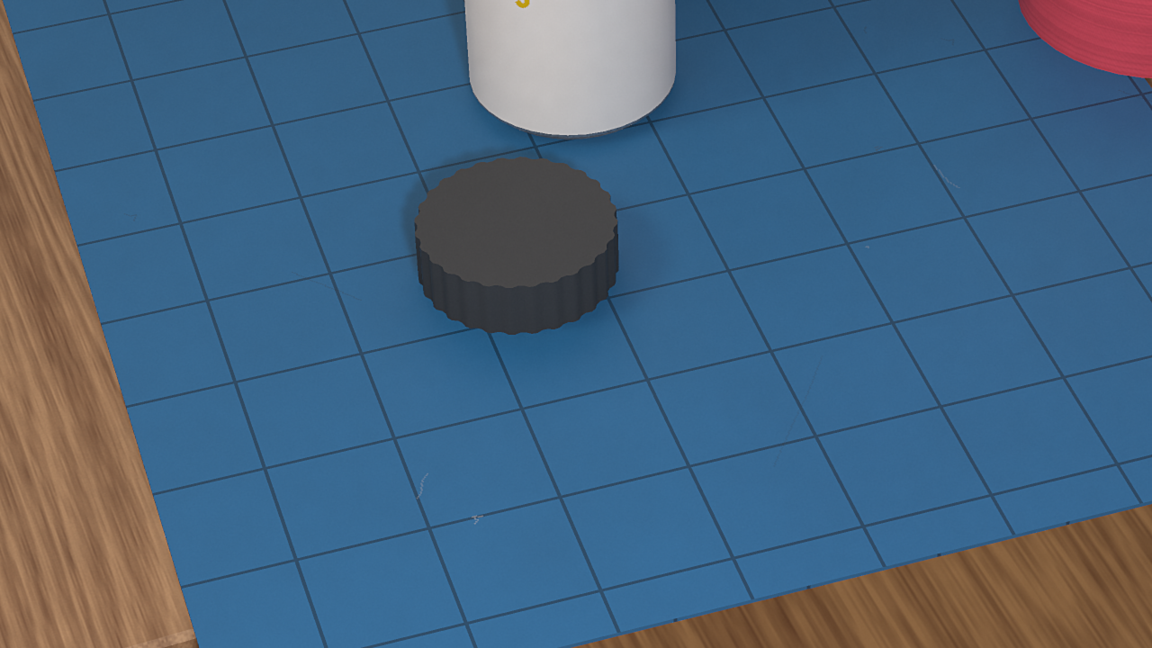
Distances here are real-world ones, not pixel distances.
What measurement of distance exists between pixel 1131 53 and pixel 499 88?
202 millimetres

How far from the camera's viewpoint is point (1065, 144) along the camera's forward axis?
104.2cm

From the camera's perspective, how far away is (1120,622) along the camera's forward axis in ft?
6.173

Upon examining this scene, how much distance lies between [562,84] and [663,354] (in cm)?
10.4

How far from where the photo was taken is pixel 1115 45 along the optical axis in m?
1.061

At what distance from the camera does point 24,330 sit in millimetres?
993

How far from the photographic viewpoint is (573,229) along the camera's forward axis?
0.990 m

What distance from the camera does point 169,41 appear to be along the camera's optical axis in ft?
3.594

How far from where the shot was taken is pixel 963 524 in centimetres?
92.0

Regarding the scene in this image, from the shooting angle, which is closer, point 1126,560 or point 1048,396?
point 1048,396

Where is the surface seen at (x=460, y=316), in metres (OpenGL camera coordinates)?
(-0.034, 0.002, -0.987)

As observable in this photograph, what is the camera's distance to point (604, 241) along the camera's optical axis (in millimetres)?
985

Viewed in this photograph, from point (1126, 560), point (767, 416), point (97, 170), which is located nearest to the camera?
point (767, 416)

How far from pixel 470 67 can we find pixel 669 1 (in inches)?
2.71

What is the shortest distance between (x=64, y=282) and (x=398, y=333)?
0.106 metres

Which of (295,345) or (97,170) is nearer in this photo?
(295,345)

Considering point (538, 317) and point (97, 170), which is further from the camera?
point (97, 170)

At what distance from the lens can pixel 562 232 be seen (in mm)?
989

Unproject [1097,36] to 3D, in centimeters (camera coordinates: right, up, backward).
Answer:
(16.6, 9.1, -106.2)

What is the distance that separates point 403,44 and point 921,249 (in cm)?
19.4

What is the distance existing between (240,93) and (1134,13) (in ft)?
0.936

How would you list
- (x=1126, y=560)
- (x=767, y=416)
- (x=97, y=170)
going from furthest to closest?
(x=1126, y=560) → (x=97, y=170) → (x=767, y=416)

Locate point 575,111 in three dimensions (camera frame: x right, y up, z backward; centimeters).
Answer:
(0.0, 6.6, -103.8)
